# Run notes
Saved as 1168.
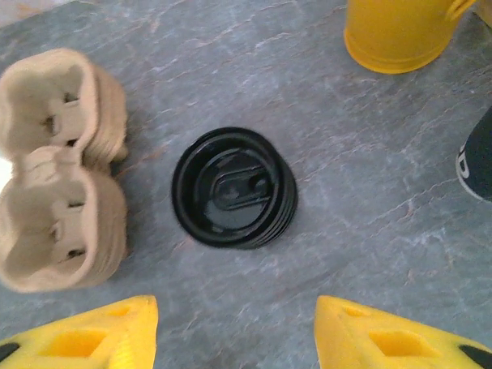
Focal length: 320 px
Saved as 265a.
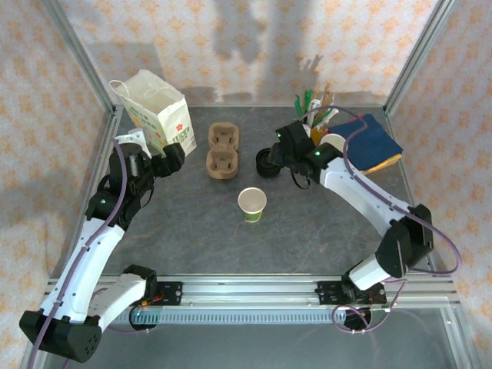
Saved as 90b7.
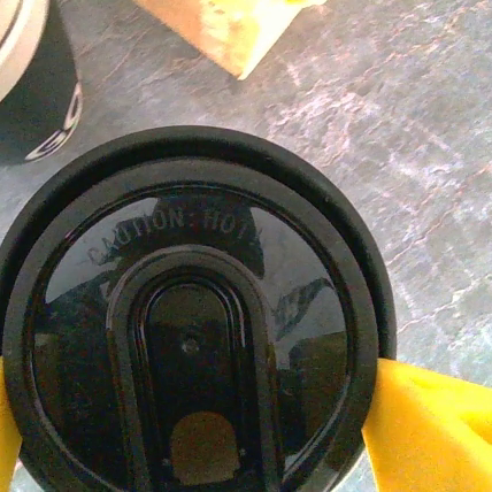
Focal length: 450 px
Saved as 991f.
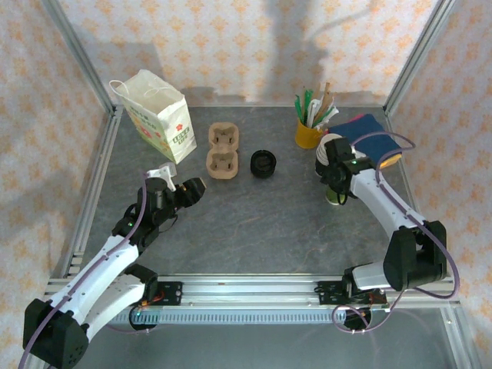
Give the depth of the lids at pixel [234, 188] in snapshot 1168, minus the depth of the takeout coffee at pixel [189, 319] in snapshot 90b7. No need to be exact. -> 7 inches
